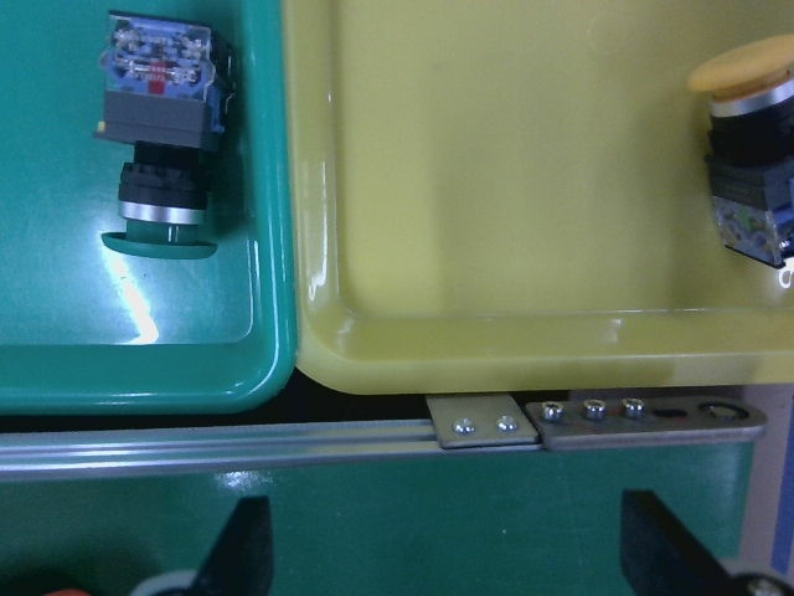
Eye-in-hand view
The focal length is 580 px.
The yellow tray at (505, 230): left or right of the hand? right
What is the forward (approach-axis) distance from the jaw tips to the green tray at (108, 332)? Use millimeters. Roughly 79 millimeters.
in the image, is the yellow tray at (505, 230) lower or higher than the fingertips In the image, the yellow tray at (505, 230) appears higher than the fingertips.
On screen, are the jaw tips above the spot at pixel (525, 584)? Yes.
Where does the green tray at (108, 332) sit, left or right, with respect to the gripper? From what I can see, left.
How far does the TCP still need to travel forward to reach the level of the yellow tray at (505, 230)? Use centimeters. That'd be 9 centimeters.
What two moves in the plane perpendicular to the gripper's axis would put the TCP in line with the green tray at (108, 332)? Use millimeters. Shift 131 millimeters left and 35 millimeters up.
